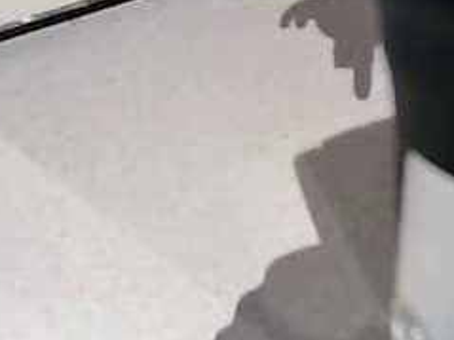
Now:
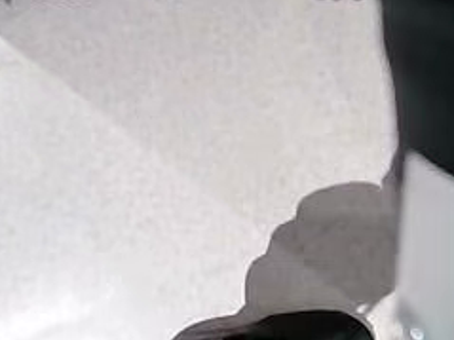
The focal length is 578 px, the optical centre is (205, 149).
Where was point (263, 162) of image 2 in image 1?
[223, 230]
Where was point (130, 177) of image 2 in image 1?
[86, 248]
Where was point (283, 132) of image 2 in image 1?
[244, 199]
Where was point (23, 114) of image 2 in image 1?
out of view
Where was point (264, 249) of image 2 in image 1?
[228, 321]
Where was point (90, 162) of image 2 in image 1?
[44, 233]
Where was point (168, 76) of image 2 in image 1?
[126, 143]
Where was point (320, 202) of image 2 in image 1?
[284, 269]
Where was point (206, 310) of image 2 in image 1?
out of view
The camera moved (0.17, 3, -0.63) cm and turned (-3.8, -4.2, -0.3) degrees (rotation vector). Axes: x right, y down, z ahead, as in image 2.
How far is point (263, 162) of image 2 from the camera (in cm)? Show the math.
In image 1: (223, 230)
Lens distortion: small
Corrected for the turn = (223, 230) rotated by (3.8, 4.2, 0.3) degrees = (265, 192)
Shift in y = 192 - 162 = 30 px
Pixels from centre = 192 - 149 = 43 px
Depth = (focal length · move down - pixels from centre · move ahead) / shift = (578 · 3 - 43 · (-0.63)) / 30 = (1734 - (-27.09)) / 30 = 1761.09 / 30 = 58.7 cm
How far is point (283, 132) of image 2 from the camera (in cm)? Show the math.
In image 1: (244, 199)
Lens distortion: small
Corrected for the turn = (244, 199) rotated by (3.8, 4.2, 0.3) degrees = (286, 161)
Shift in y = 161 - 132 = 29 px
Pixels from centre = 161 - 149 = 12 px
Depth = (focal length · move down - pixels from centre · move ahead) / shift = (578 · 3 - 12 · (-0.63)) / 29 = (1734 - (-7.56)) / 29 = 1741.56 / 29 = 60.1 cm
